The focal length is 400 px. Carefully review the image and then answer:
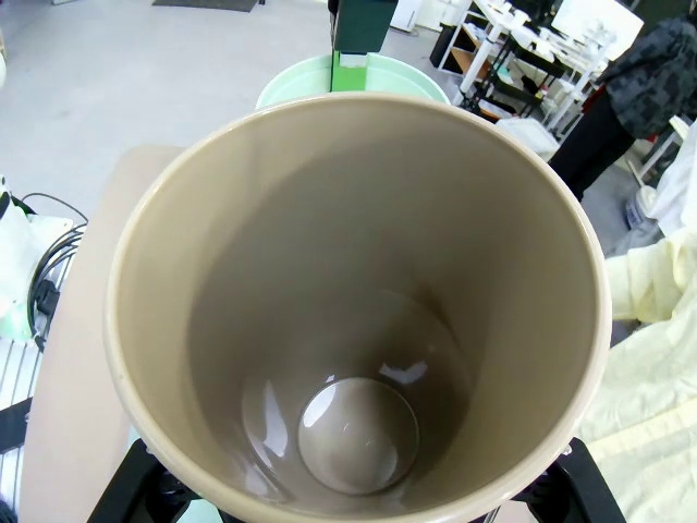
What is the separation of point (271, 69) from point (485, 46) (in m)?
1.396

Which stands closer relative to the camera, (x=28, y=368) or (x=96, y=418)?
(x=96, y=418)

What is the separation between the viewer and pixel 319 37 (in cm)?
262.0

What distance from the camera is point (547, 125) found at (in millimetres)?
2735

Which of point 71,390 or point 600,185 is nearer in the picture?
point 71,390

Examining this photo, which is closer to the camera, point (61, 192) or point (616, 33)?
point (61, 192)

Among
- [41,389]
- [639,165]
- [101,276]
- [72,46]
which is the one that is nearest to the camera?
[41,389]

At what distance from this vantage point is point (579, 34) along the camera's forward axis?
6.454 ft

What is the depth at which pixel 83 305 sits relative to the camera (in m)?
0.392

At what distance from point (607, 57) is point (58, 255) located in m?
3.106

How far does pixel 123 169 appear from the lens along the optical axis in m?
0.512

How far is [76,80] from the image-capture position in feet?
5.824

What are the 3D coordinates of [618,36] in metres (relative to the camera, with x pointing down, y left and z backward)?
(-1.572, -1.784, -1.890)

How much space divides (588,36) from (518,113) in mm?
791

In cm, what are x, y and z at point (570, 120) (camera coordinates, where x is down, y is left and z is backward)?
(-120.4, -174.5, -269.1)

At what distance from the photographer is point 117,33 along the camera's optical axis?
6.949ft

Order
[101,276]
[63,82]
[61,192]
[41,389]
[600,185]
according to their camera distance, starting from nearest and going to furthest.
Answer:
[41,389] → [101,276] → [61,192] → [63,82] → [600,185]

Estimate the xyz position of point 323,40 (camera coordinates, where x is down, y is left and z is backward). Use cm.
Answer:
(-170.8, 21.8, -260.4)

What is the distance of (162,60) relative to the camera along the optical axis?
2.027 metres

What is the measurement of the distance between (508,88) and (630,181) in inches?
65.17

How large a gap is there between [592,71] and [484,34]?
2.767 ft

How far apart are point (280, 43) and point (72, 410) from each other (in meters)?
2.742

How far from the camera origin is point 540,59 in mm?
1971
